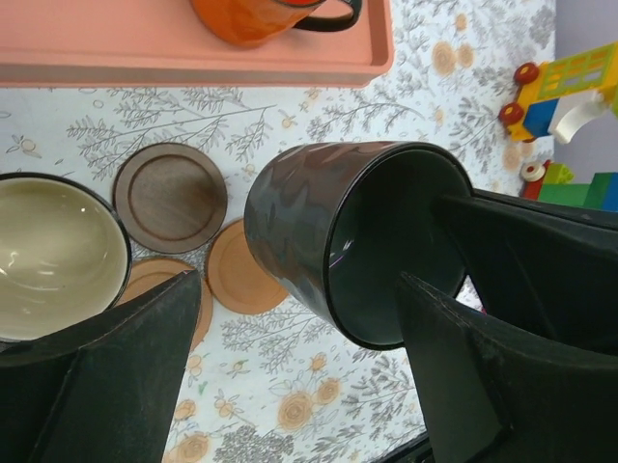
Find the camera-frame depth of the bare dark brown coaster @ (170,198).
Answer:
~12.0 inches
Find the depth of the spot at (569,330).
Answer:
~5.8 inches
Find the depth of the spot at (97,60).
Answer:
~9.6 inches
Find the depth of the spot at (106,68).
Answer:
~9.8 inches
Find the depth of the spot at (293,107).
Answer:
~14.0 inches
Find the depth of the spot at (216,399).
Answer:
~13.7 inches
